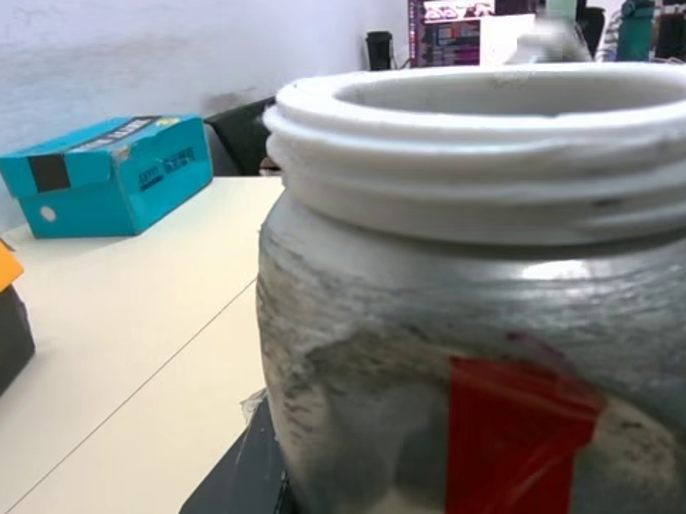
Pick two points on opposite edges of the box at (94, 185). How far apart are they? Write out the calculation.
True span: about 23.1 cm
Opposite edges: (22, 210), (206, 148)
Apparent span = sqrt((206 - 22)^2 + (210 - 148)^2) = 194 px
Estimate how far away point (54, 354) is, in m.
0.402
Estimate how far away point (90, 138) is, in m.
0.666
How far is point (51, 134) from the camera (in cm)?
71.7
